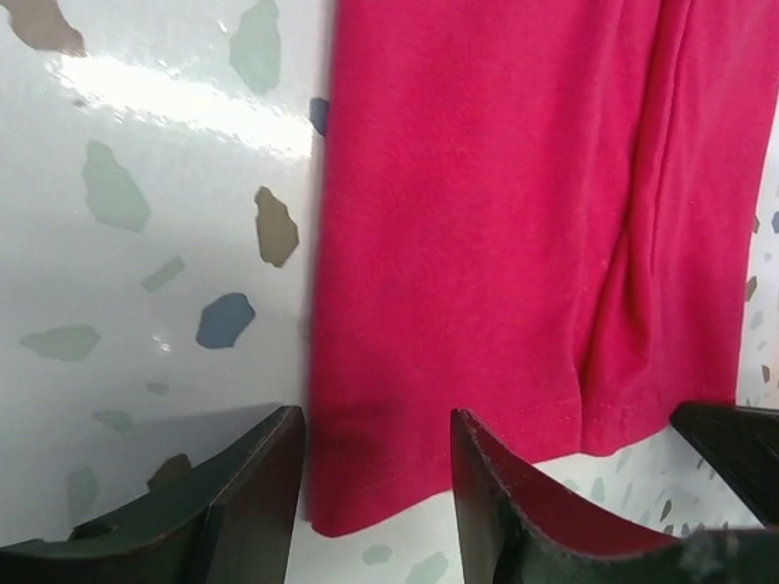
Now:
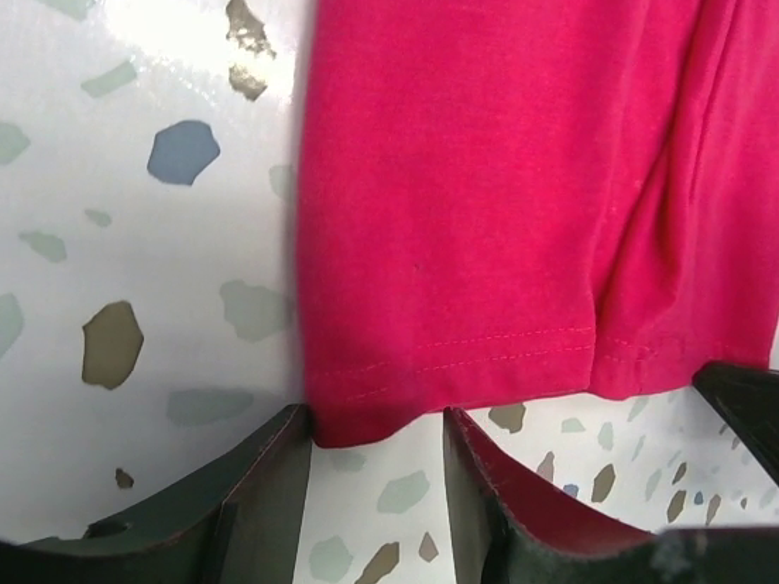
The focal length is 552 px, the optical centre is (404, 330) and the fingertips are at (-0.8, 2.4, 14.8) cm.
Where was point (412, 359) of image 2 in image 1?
[419, 448]
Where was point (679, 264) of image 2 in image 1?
[648, 330]
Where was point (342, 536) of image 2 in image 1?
out of view
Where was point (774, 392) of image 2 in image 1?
[742, 427]
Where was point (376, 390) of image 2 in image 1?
[385, 479]
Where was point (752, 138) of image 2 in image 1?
[698, 208]
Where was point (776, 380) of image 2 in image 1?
[743, 416]
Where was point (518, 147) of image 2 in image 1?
[500, 253]
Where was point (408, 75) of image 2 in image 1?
[404, 211]
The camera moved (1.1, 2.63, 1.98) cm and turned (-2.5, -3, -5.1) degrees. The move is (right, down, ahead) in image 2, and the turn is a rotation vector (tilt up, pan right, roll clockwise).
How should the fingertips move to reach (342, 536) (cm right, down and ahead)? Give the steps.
In image 1: out of view, so can't triangulate
Estimated depth ≈ 17.2 cm
Right of the camera = (x − centre x) × depth ÷ focal length = (342 − 404) × 17.2 ÷ 552 = -1.9 cm
Down from the camera = (y − centre y) × depth ÷ focal length = (536 − 330) × 17.2 ÷ 552 = 6.4 cm
Offset = (right, down, depth) − fingertips = (-1.9, 6.4, 17.2) − (-0.8, 2.4, 14.8) = (-1.1, 4.0, 2.4) cm
Is that point where the fingertips would close? no
